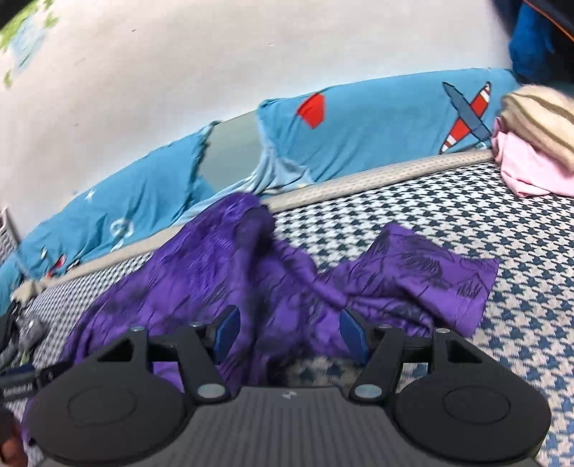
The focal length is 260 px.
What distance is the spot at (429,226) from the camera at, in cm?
About 30.7 cm.
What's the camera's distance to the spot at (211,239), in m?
About 0.331 m.
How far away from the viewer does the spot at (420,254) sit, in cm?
About 24.5 cm.
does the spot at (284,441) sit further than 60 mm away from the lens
Nope.
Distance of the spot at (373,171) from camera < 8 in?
Nope.
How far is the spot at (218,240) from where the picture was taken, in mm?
About 328 mm.
